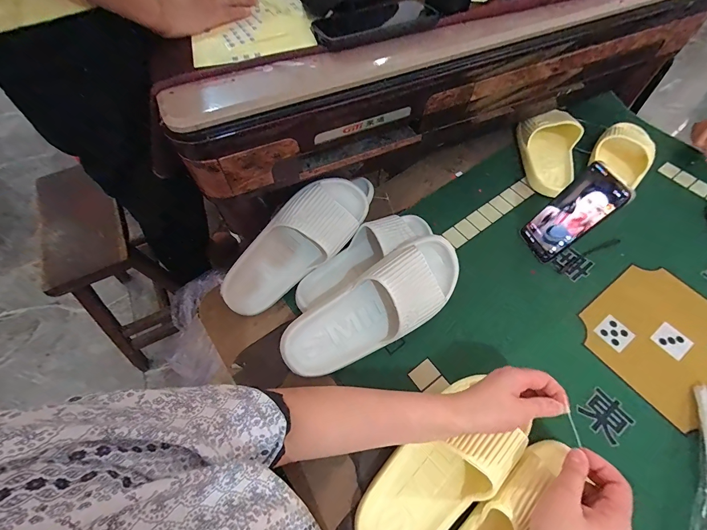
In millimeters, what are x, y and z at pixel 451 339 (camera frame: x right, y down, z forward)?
(152, 116, 503)

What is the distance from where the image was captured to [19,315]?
3.556 feet

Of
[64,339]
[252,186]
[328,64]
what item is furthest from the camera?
[64,339]

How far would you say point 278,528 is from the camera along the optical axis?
0.894 ft

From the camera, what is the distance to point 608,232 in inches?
23.62

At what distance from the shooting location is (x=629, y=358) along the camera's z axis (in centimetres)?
48.3

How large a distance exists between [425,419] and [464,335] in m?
0.179

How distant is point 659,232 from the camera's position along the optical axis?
23.36 inches

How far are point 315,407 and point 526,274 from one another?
416 mm

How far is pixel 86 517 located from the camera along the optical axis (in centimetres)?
16.3

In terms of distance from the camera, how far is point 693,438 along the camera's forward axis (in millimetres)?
424

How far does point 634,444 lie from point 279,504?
455mm

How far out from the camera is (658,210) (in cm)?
62.0

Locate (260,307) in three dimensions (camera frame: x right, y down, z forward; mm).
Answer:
(-146, 67, 514)

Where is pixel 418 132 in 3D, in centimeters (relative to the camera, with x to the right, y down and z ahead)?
(10.4, -21.4, 52.4)

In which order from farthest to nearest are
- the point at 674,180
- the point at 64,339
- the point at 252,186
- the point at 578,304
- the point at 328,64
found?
1. the point at 64,339
2. the point at 674,180
3. the point at 578,304
4. the point at 252,186
5. the point at 328,64

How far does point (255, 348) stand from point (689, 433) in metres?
0.605

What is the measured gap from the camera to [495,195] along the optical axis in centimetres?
65.0

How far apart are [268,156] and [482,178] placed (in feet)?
1.483

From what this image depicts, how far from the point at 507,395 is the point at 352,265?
290 mm

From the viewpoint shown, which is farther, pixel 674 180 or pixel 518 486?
pixel 674 180

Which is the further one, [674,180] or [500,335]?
[674,180]
